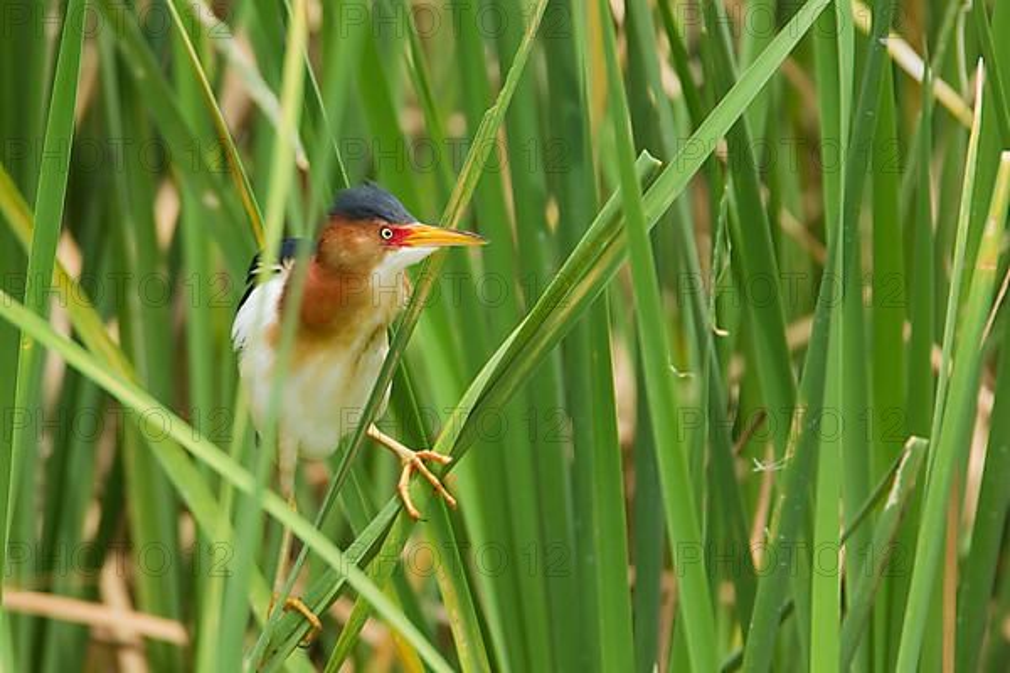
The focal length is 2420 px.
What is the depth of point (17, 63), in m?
1.25
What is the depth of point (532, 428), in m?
1.08
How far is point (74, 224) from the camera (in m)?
1.45
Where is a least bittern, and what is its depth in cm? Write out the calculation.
Position in the image: (334, 333)
Endpoints: (287, 606), (367, 185)
Apparent size = sqrt((367 - 287)^2 + (606 - 185)^2) = 429 px
Actual size ≈ 21.5 cm
Depth = focal length * actual size / apparent size = 2420 * 21.5 / 429 = 121.3 cm
